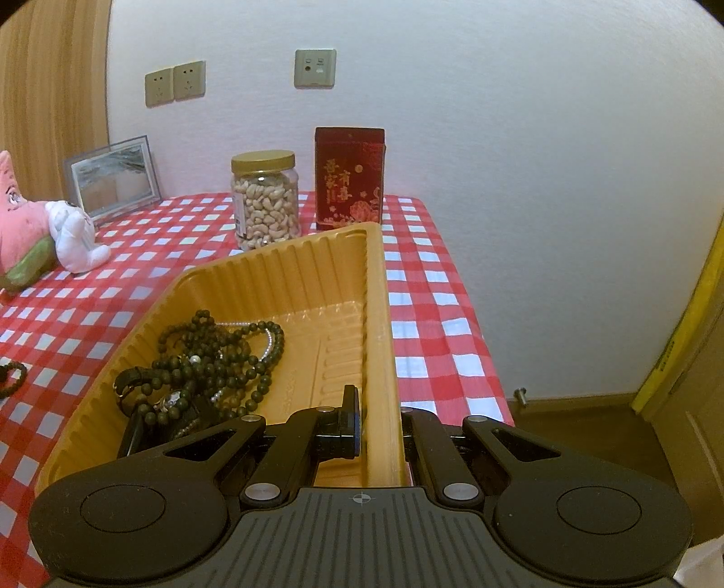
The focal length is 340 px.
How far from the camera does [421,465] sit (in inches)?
2.87

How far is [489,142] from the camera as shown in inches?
25.62

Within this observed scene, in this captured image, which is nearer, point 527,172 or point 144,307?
point 144,307

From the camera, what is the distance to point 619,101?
539mm

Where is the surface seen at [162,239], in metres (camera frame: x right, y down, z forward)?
(-0.352, -0.126, 0.507)

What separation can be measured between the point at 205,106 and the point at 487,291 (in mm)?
849

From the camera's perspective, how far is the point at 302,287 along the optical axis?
274 millimetres

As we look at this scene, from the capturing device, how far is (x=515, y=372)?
1057mm

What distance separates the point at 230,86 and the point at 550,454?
80.8 cm

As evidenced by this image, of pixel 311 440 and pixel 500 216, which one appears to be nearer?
pixel 311 440

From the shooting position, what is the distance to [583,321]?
929 millimetres

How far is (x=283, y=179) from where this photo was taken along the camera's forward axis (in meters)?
0.43

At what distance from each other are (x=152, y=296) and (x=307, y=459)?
392mm

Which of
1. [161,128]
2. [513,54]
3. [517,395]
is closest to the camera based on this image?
[513,54]

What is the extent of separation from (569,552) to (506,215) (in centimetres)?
82.4

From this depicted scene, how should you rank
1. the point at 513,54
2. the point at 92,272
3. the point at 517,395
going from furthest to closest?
the point at 517,395, the point at 513,54, the point at 92,272

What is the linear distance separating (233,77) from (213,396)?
0.70 metres

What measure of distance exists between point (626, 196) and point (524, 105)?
1.326 ft

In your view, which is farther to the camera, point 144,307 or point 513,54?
point 513,54

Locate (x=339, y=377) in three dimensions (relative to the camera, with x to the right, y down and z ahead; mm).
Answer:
(-15, 40, 208)

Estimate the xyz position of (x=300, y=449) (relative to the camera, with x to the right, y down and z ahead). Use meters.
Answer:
(-0.015, 0.032, 0.074)

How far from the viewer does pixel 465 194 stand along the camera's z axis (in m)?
0.73

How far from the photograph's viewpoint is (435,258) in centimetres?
47.7
